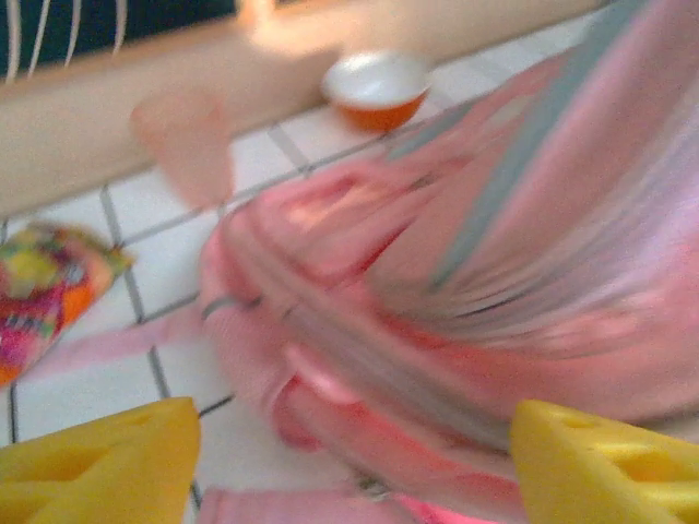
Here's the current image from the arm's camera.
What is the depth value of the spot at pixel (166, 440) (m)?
0.079
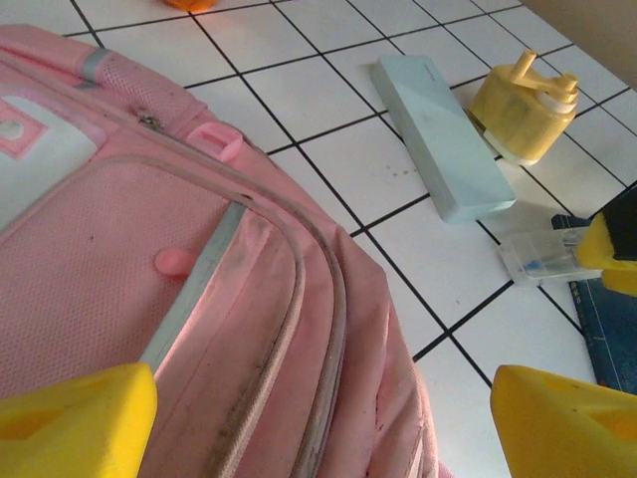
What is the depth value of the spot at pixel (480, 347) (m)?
0.283
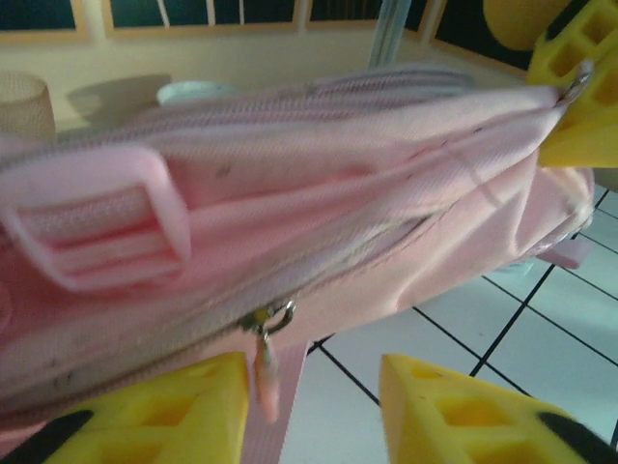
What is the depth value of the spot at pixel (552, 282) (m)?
0.413
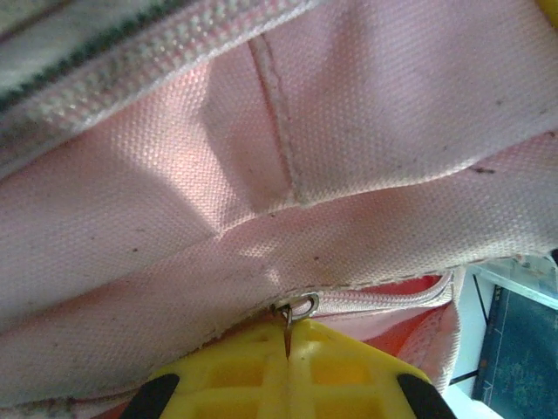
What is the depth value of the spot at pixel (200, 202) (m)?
0.066
